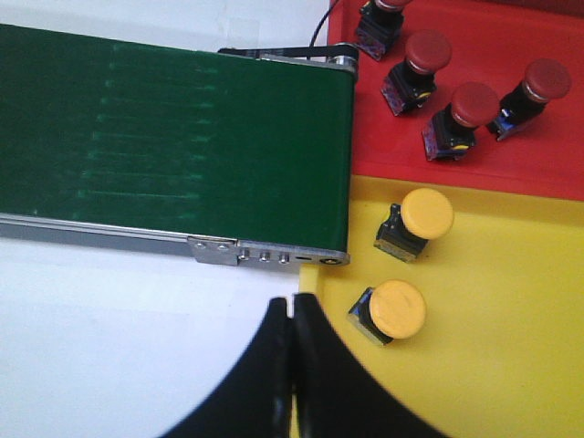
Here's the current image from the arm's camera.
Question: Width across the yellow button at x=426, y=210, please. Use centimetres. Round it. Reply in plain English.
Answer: The real width of the yellow button at x=426, y=210 is roughly 4 cm.

